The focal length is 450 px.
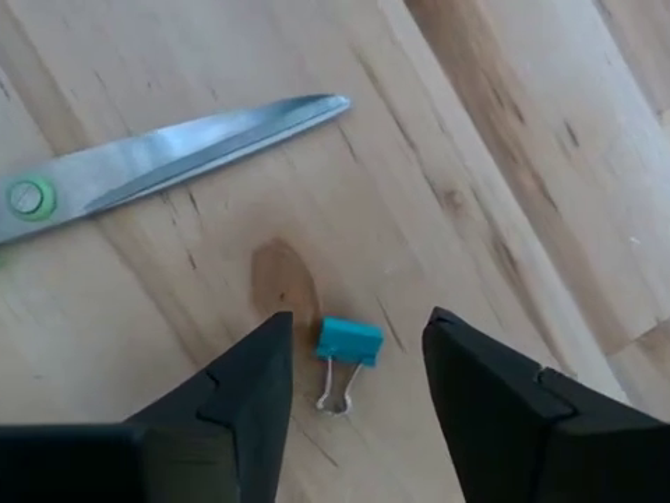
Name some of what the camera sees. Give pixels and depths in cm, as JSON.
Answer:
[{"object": "green-handled scissors", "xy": [49, 210], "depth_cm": 10.7}, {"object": "small blue binder clip", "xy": [348, 343], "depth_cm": 11.5}]

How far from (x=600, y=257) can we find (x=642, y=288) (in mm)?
14

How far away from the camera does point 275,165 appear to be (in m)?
0.116

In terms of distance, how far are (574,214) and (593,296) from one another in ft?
0.075

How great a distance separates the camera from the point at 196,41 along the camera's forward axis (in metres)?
0.114

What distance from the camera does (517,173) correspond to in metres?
0.120

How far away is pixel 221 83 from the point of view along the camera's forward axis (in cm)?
11.5

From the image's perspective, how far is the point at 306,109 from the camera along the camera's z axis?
114 millimetres

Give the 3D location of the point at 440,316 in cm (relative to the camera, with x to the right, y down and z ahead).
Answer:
(2.4, 1.5, 10.5)

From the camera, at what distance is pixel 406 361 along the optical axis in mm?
120

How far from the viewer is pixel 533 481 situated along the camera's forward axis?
0.063 metres

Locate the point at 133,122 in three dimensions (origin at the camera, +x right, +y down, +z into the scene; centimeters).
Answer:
(-5.1, -3.3, 11.4)

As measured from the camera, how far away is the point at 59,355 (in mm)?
114

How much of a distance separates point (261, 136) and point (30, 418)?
9.4 centimetres

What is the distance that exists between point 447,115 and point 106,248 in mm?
94
